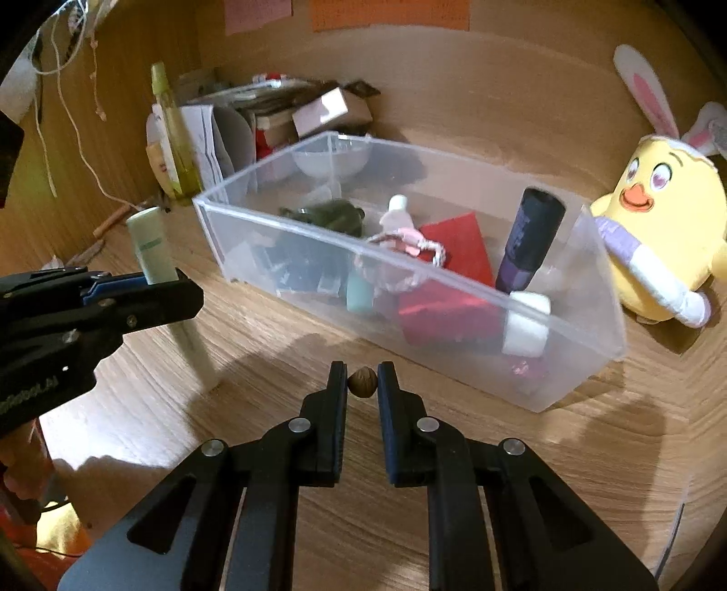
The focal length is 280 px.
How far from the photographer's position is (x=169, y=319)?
10.4cm

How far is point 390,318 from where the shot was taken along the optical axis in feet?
0.473

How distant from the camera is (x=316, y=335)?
18.0 centimetres

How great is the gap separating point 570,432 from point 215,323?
253 millimetres

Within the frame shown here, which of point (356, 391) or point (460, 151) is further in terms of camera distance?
point (460, 151)

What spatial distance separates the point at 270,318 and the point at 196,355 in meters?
0.068

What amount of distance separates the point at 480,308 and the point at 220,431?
5.87 inches

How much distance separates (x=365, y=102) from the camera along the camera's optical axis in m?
0.297

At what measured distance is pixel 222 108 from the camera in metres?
0.227

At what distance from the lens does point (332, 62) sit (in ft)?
0.893

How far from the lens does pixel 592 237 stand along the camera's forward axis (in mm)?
137

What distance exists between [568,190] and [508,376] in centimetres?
27.6

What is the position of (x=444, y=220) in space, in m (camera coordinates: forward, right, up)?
(0.240, 0.078, 0.074)

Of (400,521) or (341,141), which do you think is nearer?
(400,521)

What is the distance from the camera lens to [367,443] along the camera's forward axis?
0.132 meters

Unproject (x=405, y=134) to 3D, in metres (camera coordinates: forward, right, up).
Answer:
(0.311, 0.060, 0.214)

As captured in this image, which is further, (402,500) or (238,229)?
(238,229)

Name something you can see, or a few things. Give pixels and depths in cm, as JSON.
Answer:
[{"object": "small brown nut", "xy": [361, 382], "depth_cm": 12.0}, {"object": "dark purple tube", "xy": [530, 241], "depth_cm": 13.0}, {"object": "red pouch", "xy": [458, 249], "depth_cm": 18.6}, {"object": "white-capped bottle", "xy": [397, 214], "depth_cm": 23.8}]
